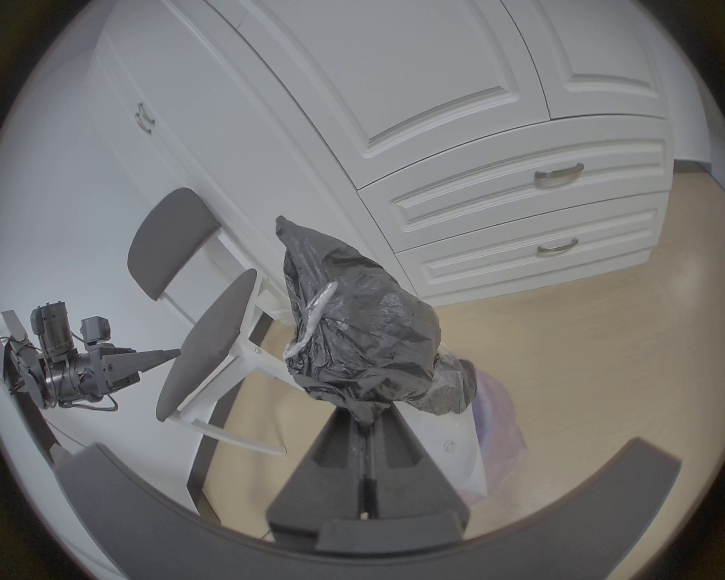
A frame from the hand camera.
Would you say the spot at pixel 324,158 or the spot at pixel 510,338 is farther from the camera?
The spot at pixel 510,338
Depth-wise, the spot at pixel 333,350 or the spot at pixel 249,367: which comes first?
The spot at pixel 333,350
Taking 40 mm as the threshold, is the spot at pixel 313,238 beyond it from the camera?
Yes
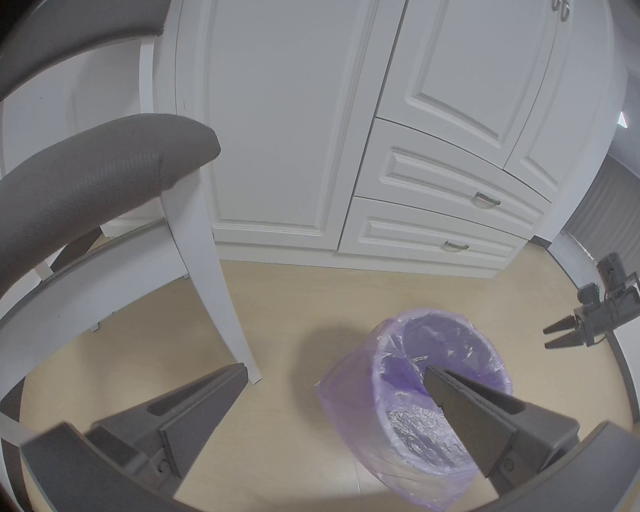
Would you say the spot at pixel 422,328 or the spot at pixel 267,196 is farther from the camera?
The spot at pixel 267,196
Taking 190 mm as the threshold, is the spot at pixel 194,363 beyond it from the camera?
Yes
